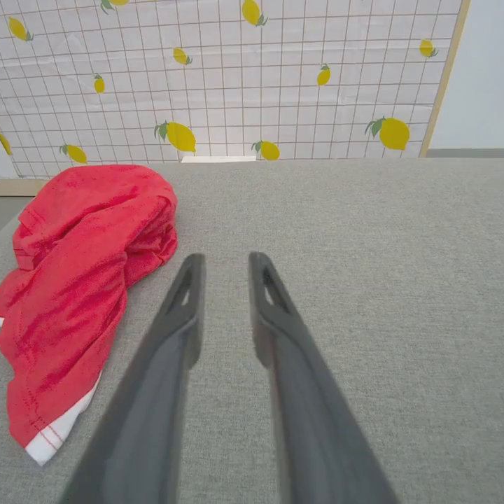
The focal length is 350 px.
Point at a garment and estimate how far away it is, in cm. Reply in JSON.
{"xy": [81, 280], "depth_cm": 26.2}
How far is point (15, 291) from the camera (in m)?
0.287
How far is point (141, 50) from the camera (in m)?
0.887
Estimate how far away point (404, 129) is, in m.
0.926
